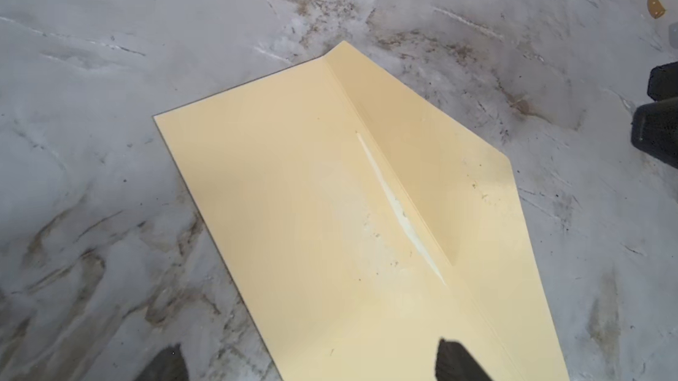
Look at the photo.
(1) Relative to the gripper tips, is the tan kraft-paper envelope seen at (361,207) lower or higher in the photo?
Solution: higher
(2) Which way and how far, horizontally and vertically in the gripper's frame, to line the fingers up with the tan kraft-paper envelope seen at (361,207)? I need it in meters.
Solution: right: 0.028 and down: 0.047
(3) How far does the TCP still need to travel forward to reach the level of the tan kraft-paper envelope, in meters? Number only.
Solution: 0.125
